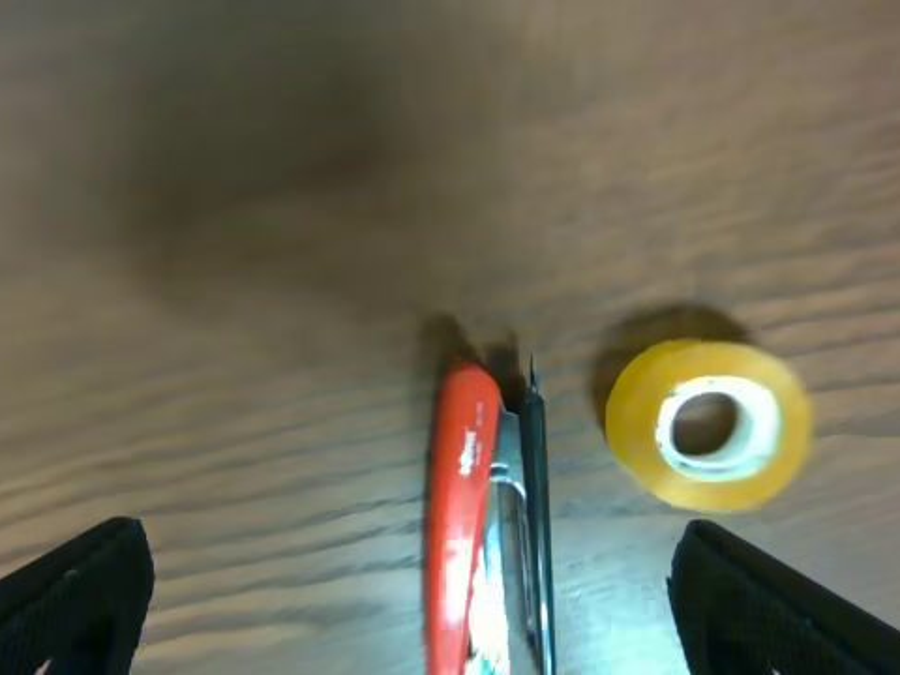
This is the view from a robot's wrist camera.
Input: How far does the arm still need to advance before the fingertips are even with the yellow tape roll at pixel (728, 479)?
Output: I'd say 7.5 centimetres.
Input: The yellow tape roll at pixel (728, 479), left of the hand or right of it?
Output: That's right.
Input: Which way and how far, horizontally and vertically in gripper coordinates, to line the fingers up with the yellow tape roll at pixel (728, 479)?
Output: You'd move 9.8 centimetres right and 4.6 centimetres down.
